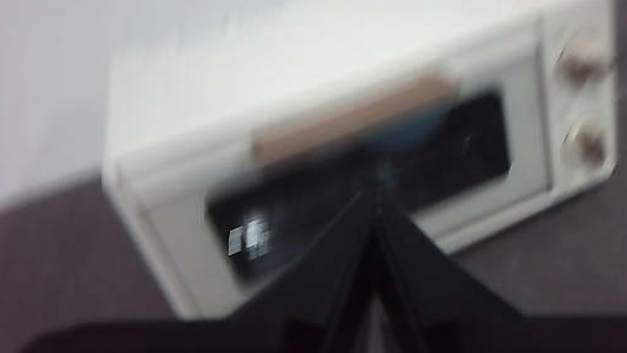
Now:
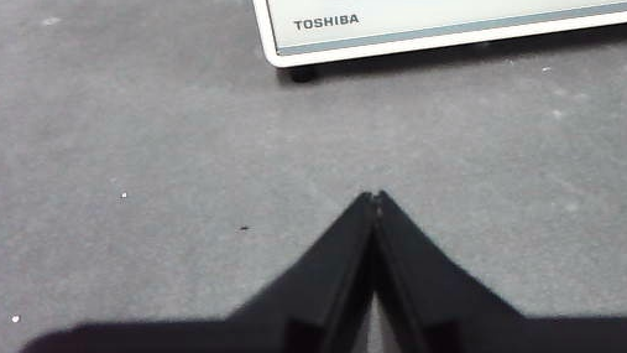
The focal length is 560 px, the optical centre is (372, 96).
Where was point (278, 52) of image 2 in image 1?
hidden
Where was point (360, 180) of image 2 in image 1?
out of view
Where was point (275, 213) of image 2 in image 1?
out of view
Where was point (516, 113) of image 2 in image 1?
hidden
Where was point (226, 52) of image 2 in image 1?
hidden
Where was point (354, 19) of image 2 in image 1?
hidden
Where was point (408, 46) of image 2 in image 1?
hidden
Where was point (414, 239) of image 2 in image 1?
on the gripper
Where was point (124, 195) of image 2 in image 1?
out of view
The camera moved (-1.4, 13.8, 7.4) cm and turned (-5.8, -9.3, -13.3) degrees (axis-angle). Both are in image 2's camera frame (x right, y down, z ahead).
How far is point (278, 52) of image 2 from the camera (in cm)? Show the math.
In image 1: hidden, so can't triangulate
Depth ≈ 37.1 cm
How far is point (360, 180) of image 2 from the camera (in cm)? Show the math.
In image 1: out of view, so can't triangulate
Depth ≈ 30.9 cm
